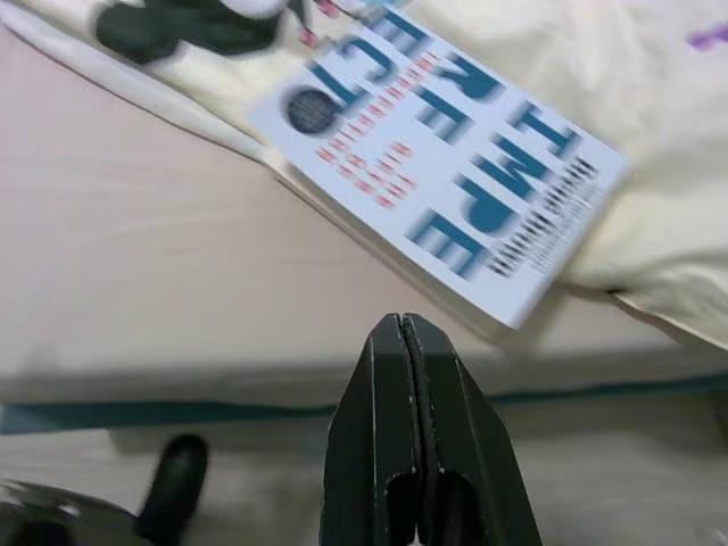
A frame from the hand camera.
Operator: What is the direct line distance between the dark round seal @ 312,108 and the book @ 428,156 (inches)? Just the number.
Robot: 3.5
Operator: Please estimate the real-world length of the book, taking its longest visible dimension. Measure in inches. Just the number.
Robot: 9.0
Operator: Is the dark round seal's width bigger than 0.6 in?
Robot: yes
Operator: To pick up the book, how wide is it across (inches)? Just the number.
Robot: 6.2
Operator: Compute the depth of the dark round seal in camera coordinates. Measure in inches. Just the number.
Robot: 12.9
